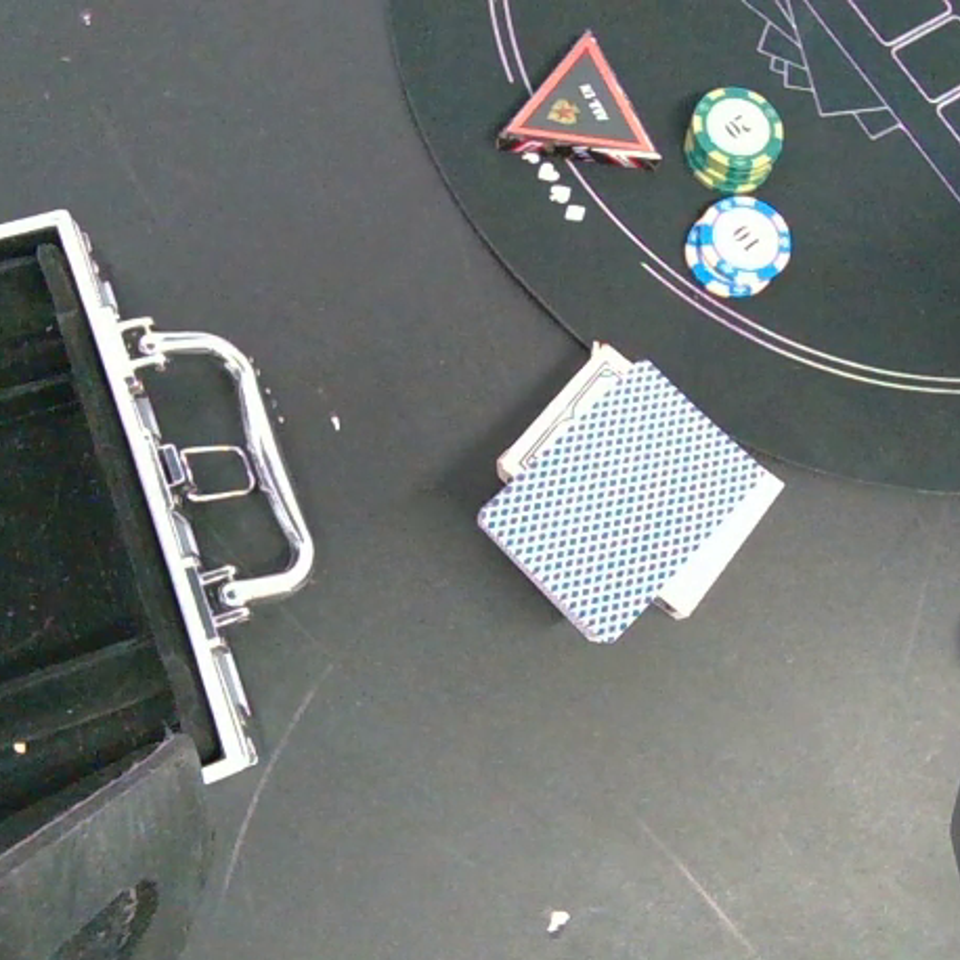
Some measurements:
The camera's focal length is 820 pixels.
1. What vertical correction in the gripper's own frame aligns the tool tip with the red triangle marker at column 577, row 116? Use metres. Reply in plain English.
The TCP, moving up or down in the gripper's own frame to center on the red triangle marker at column 577, row 116, needs to go 0.072 metres up.
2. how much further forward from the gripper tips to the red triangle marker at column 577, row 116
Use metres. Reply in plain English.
The forward distance from the fingertips along the tool axis to the red triangle marker at column 577, row 116 is 0.313 metres.
